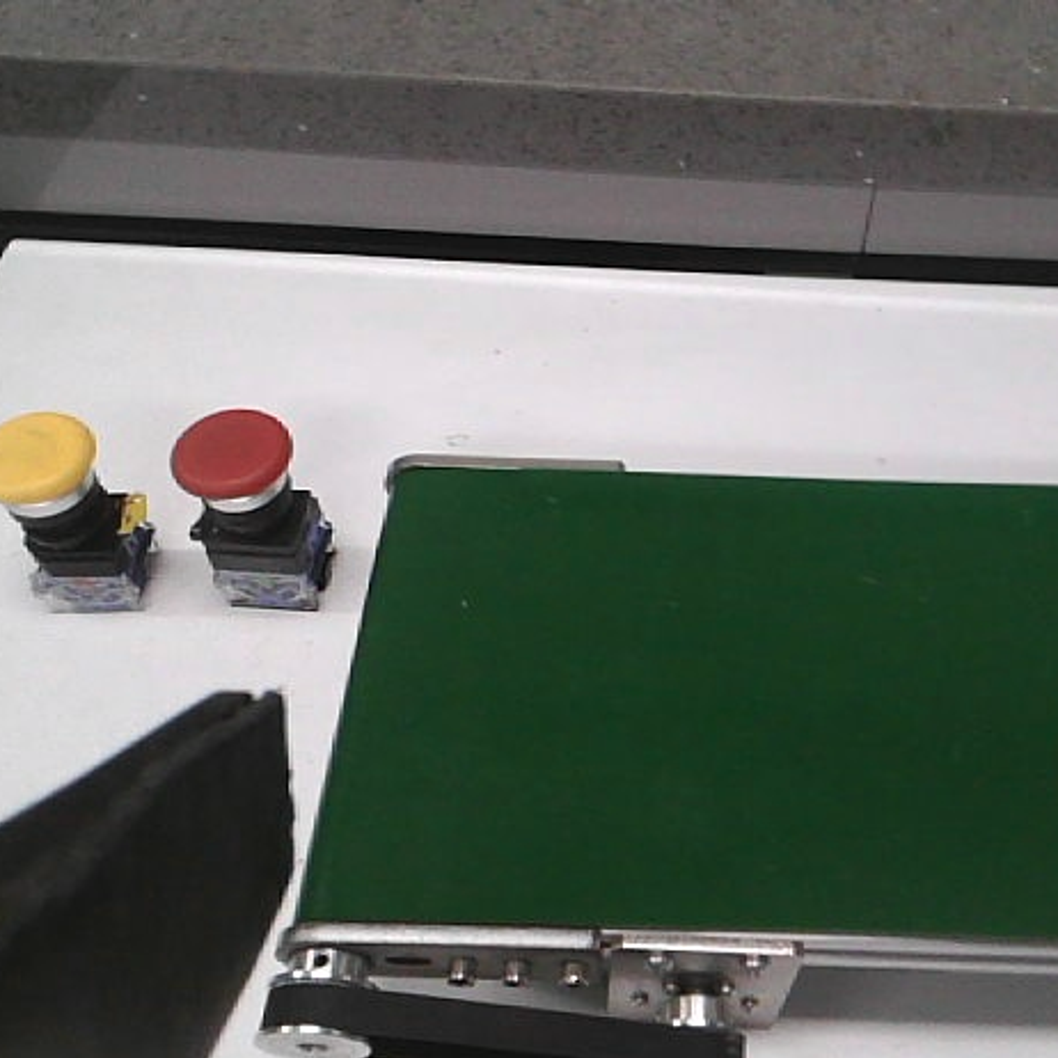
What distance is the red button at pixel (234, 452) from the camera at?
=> Depth: 37.2 cm.
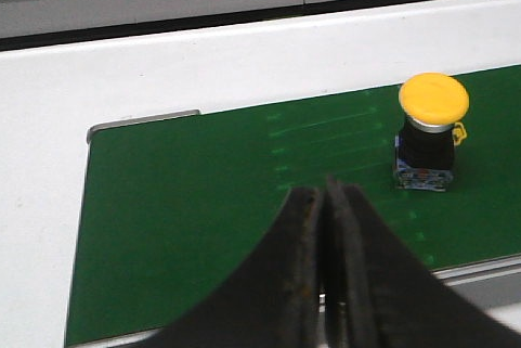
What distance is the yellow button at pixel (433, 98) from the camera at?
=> Depth: 29.5 cm.
